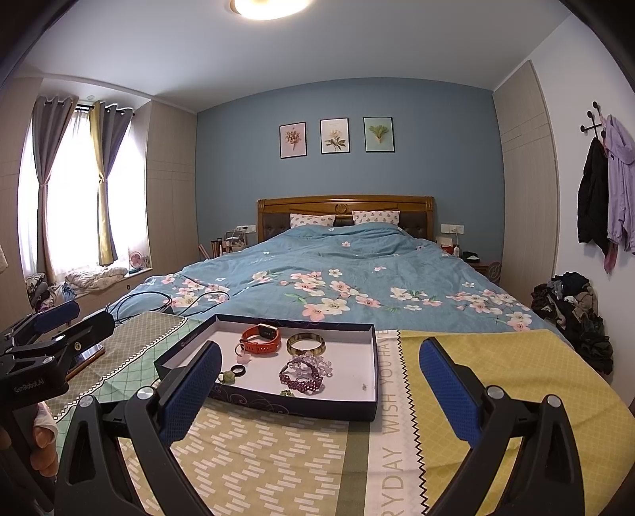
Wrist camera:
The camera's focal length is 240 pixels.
Find the depth of the spot at (325,234). I need it in feet. -> 6.8 feet.
I want to know how far the spot at (109,264) is from the camera. I need it in feet. -> 5.9 feet.
distance camera the spot at (275,173)
I need it in feet. -> 8.1 feet.
what is distance of the spot at (416,181) to the camera
I need it in feet. -> 7.1 feet.
Which is farther away in this picture, the spot at (526,253) or the spot at (243,221)? -> The spot at (243,221).
Quick one: depth of the spot at (235,170)? I need it in feet. -> 8.4 feet.
How much distance lies between the spot at (243,221) and the spot at (109,264), point to point? I need it in feet. -> 5.3 feet.
